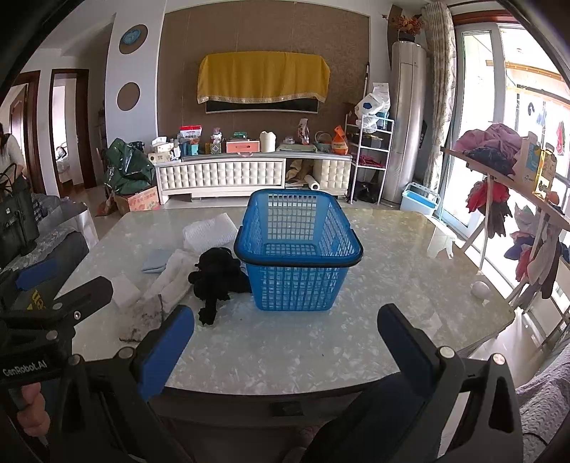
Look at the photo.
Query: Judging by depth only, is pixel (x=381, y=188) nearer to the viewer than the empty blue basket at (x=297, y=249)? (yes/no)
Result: no
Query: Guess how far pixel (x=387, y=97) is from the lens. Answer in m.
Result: From the viewpoint of this photo, pixel (x=387, y=97) is 1.361 m away.
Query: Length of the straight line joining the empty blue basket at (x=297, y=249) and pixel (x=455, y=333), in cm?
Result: distance from the empty blue basket at (x=297, y=249) to pixel (x=455, y=333) is roughly 38.8 cm
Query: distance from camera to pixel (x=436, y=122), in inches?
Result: Pixel (x=436, y=122) appears at a camera distance of 54.7 in.
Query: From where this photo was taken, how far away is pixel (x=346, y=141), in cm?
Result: Pixel (x=346, y=141) appears at a camera distance of 164.4 cm.
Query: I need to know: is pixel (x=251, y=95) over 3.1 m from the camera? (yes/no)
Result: no
